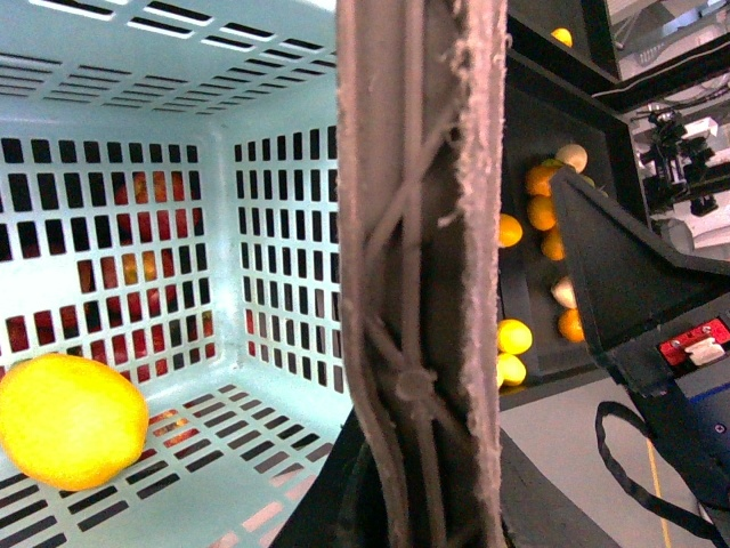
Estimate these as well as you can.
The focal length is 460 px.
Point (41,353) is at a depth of 29 centimeters.
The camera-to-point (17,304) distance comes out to 28 centimeters.
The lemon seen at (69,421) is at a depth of 26 centimeters.
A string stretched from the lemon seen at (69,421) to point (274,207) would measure 19 centimeters.
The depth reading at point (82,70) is 22 centimeters.
